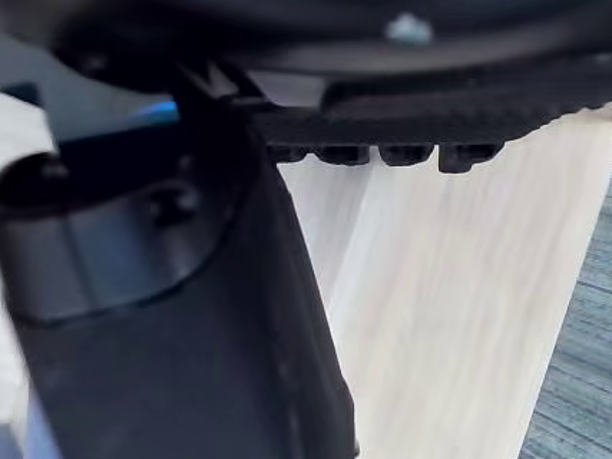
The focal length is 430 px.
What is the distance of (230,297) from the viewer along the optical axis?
0.166ft

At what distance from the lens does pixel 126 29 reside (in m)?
0.051

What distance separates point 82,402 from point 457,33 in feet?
0.190

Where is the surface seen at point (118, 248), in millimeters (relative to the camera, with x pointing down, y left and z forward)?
(2, 19, 45)

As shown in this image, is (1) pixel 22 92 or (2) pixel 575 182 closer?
(1) pixel 22 92

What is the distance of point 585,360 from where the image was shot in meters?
0.535

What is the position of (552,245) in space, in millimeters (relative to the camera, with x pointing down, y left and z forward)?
(22, -318, 534)

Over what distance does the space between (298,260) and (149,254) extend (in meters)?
0.027

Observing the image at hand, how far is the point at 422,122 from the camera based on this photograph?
7.1cm

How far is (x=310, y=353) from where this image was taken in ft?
0.209

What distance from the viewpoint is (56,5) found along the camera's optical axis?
0.050 meters

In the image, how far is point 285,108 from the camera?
0.219ft

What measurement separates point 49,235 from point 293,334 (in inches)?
1.22

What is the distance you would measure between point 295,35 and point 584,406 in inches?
25.53

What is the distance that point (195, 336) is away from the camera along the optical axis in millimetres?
49

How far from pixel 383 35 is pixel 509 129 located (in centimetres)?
3.9

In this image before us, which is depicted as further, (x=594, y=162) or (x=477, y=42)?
(x=594, y=162)

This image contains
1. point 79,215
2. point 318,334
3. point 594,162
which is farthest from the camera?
point 594,162

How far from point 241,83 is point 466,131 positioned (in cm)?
4.0

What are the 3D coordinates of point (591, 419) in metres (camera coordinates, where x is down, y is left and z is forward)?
(0.243, -0.365, 0.518)

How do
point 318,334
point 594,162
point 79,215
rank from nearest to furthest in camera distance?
1. point 79,215
2. point 318,334
3. point 594,162

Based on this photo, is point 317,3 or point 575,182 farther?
point 575,182

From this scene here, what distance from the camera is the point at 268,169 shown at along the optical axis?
0.064 m
